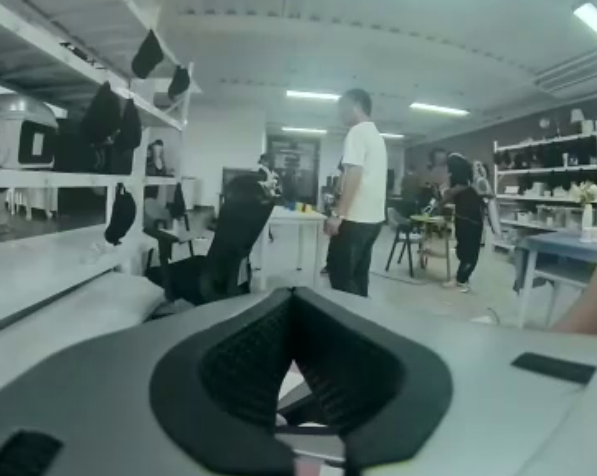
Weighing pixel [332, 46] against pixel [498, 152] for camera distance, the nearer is pixel [332, 46].
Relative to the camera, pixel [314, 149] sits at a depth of 5.08m.
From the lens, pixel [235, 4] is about 1.78m away.
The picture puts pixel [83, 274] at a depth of 0.83m.
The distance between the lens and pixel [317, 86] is 3.94m.
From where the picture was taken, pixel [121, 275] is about 1.86m away.
